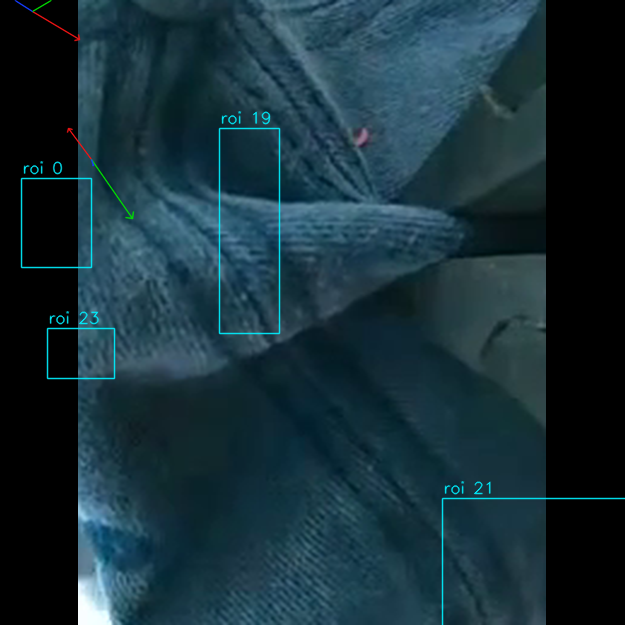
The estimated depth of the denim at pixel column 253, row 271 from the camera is 3.6 inches.
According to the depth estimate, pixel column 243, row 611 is 3.9 inches from the camera.
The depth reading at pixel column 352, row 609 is 4.0 inches.
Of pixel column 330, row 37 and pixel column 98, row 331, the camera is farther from pixel column 330, row 37.
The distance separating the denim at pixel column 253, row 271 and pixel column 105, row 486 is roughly 1.2 inches.
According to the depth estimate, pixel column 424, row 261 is 3.6 inches from the camera.
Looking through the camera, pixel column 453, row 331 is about 3.3 inches away.
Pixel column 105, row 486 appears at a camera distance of 3.7 inches.
